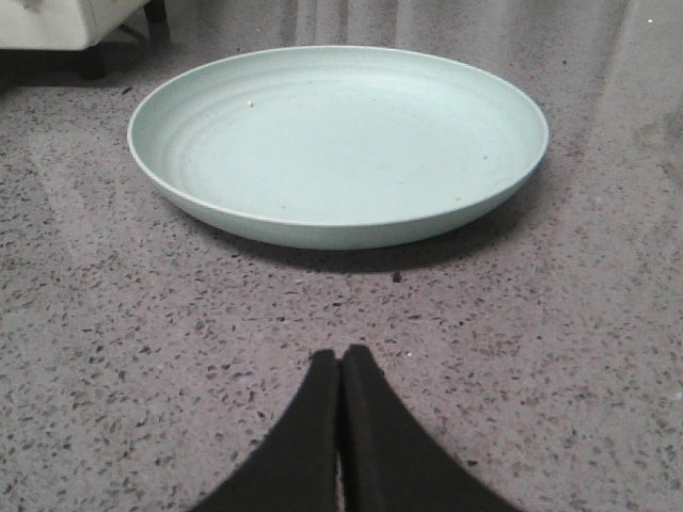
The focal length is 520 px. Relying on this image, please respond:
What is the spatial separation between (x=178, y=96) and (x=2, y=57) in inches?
7.75

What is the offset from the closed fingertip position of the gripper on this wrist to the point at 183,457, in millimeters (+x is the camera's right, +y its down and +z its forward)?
(-45, 26, 26)

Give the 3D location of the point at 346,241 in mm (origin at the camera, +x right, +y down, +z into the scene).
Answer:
(0, -1, 189)

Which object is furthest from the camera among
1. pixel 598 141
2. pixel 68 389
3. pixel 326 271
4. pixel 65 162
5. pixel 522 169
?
pixel 598 141

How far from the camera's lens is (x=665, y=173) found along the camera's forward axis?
0.265 metres

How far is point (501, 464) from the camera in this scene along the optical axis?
0.142m

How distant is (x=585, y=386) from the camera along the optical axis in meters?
0.162

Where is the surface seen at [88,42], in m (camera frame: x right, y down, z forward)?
(-0.160, -0.126, 0.328)

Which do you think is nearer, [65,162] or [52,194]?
[52,194]

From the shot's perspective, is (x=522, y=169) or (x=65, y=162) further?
(x=65, y=162)

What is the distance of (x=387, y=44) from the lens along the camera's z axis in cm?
43.7

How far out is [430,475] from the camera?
0.224ft

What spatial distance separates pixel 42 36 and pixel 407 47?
26.2 cm

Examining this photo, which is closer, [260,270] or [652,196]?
[260,270]

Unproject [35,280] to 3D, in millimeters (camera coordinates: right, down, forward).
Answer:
(-117, 13, 198)

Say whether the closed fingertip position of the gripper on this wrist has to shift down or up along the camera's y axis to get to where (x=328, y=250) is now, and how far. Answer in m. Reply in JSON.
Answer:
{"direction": "up", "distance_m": 0.030}

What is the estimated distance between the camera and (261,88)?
325mm

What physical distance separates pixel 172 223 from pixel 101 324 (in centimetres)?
6.1

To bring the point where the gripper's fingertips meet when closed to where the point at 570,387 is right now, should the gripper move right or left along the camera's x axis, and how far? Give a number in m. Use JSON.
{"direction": "right", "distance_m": 0.068}

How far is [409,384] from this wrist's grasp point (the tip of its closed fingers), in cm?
5.0

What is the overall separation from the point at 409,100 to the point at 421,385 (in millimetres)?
209

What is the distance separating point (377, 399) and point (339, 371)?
13 mm

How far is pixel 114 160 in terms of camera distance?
27.2 cm

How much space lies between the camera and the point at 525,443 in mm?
147

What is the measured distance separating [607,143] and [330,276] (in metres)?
0.190

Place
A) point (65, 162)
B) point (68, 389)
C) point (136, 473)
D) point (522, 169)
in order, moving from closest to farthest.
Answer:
1. point (136, 473)
2. point (68, 389)
3. point (522, 169)
4. point (65, 162)

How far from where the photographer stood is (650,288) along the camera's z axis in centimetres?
19.8
